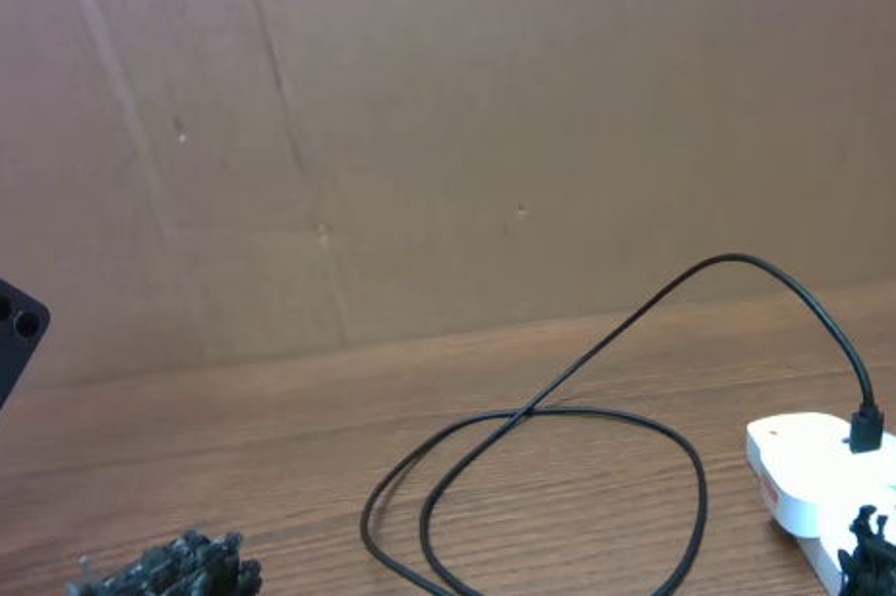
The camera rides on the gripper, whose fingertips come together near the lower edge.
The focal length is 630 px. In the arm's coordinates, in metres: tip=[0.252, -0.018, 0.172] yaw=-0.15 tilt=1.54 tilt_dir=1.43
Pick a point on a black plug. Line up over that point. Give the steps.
Black plug: pixel (866, 418)
Going straight down, the gripper lands: below the picture
Error right in the picture ≈ 0.139 m
Error up in the picture ≈ 0.183 m
Picture right, in the arm's axes = (cos(yaw), sin(yaw)) = (cos(-0.15), sin(-0.15)) = (0.989, -0.149)
Picture up, in the arm's axes = (-sin(yaw), cos(yaw)) = (0.149, 0.989)
Move = error right × picture right + error up × picture up = 0.139 × (0.989, -0.149) + 0.183 × (0.149, 0.989) = (0.165, 0.160) m
Goal = tip + move = (0.252, -0.018) + (0.165, 0.160) = (0.417, 0.142) m
Length of the move = √(0.165² + 0.160²) = 0.230 m
Lined up already (within 0.02 m)? 0.230 ≥ 0.02, so no
